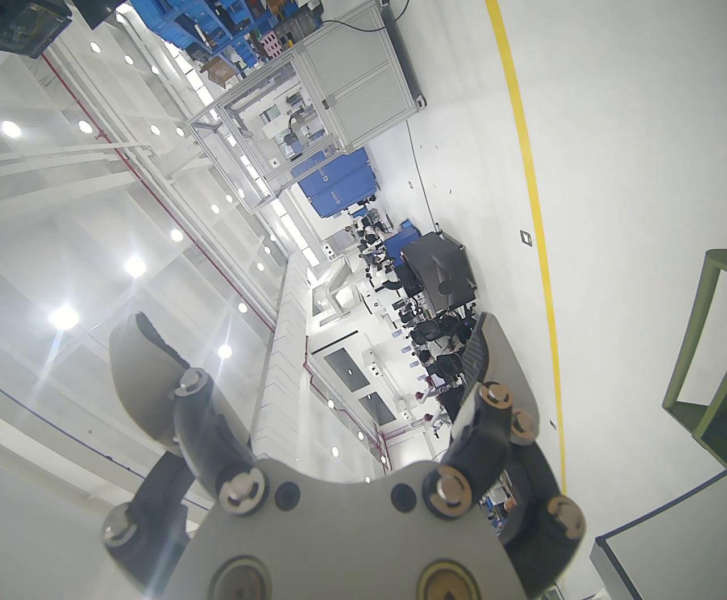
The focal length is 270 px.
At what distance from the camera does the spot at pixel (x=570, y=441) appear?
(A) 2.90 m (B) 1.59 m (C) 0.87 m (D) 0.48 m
A

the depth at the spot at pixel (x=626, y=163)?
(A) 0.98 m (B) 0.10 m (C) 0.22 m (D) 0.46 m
A

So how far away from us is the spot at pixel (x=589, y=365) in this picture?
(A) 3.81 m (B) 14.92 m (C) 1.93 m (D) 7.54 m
C

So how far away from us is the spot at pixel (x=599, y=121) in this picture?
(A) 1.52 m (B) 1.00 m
B

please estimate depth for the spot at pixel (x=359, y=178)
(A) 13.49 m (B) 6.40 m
B

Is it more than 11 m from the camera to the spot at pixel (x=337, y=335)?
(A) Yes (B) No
B

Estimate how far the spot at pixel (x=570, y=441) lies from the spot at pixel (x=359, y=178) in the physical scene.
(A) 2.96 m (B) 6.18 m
B

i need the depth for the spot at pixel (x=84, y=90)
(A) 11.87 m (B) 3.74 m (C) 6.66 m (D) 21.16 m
B

